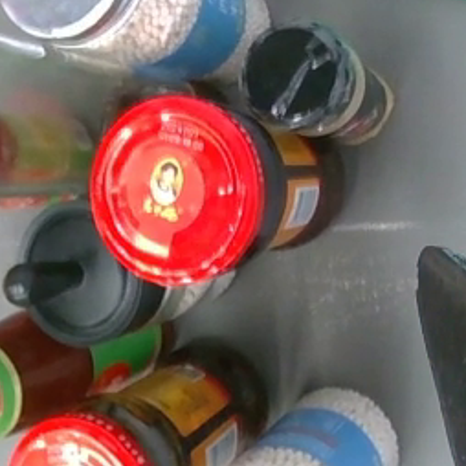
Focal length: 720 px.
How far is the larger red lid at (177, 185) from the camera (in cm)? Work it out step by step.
Physical size ≈ 6.5 cm
Edges: (177, 96), (177, 285)
Apparent size = 285 - 96 = 189 px
Distance from the camera = focal length * physical size / apparent size = 720 * 6.5 / 189 = 24.8 cm
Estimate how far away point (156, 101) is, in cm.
25.3
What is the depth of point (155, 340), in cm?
37.9
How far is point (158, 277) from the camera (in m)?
0.252
